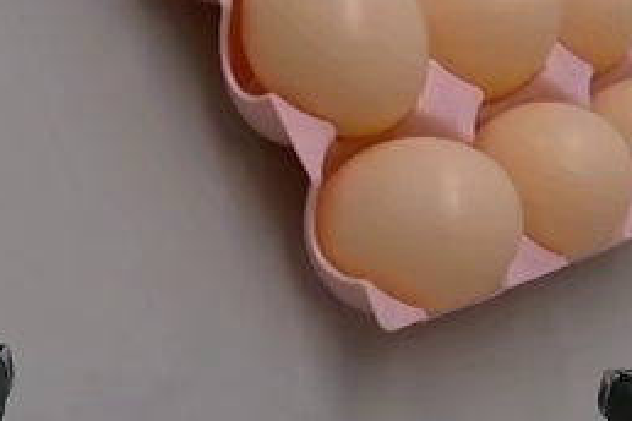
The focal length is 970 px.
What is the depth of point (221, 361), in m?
0.207
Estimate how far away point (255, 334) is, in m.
0.215
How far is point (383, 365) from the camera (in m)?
0.225
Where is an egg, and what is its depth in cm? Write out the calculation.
Pixel: (420, 216)
Edges: (333, 174), (510, 259)
Size in the image = sqrt((510 - 333)^2 + (259 - 174)^2) = 196 px
Actual size: about 4.2 cm
Depth = focal length * actual size / size in the image = 970 * 4.2 / 196 = 20.8 cm
